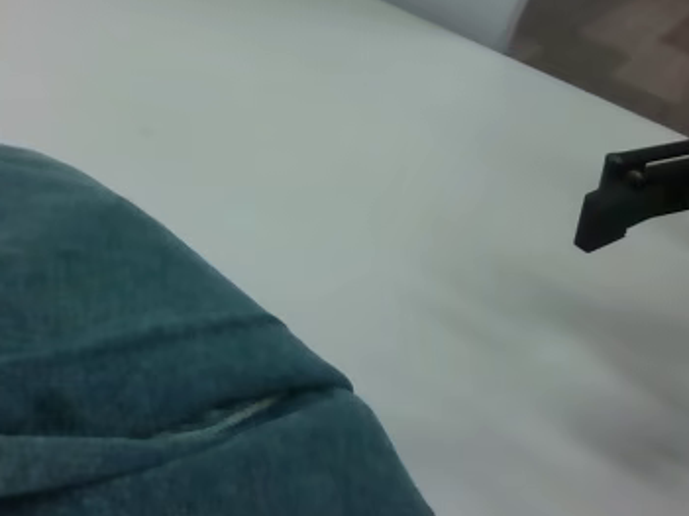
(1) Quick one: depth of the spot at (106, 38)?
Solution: Around 0.630 meters.
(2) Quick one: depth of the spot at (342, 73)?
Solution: Around 0.715 meters.
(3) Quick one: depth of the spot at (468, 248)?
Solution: Around 0.546 meters.
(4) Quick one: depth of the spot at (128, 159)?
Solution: Around 0.509 meters.
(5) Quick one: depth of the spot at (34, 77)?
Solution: Around 0.552 meters.
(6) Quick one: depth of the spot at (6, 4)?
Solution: Around 0.624 meters.
